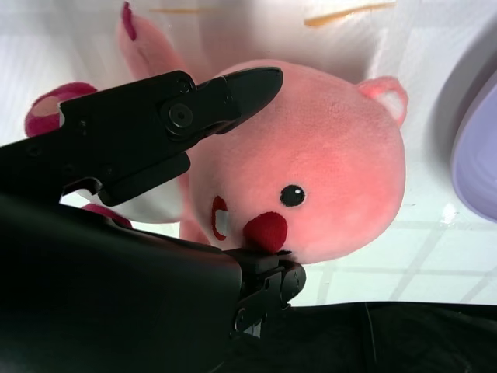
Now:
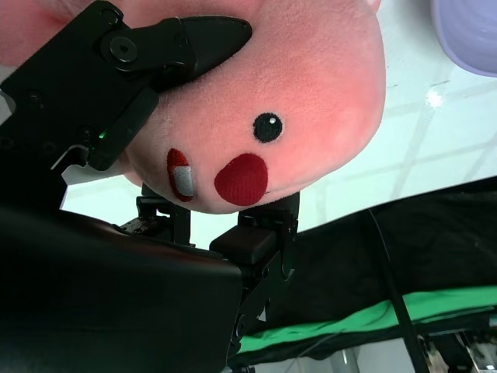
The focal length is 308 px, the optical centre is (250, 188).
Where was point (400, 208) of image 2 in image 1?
[396, 311]
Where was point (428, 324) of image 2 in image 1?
out of view
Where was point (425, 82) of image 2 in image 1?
[439, 209]
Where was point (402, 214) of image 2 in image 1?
[397, 317]
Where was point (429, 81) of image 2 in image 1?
[441, 209]
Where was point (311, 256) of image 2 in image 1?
[298, 334]
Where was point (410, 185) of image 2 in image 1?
[410, 291]
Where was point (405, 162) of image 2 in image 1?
[409, 269]
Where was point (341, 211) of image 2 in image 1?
[340, 298]
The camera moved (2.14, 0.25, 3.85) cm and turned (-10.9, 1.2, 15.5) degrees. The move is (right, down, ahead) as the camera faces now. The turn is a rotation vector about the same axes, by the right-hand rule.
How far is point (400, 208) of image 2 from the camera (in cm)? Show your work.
Match in image 1: (396, 311)
Lens distortion: small
Without the rotation = (396, 311) rotated by (10.9, -1.2, -15.5) degrees = (401, 208)
Parallax in x = 401 - 400 = 1 px, too small to triangulate
Depth ~ 68.9 cm
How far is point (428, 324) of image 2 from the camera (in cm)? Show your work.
Match in image 1: out of view, so can't triangulate
Depth ~ 100.3 cm
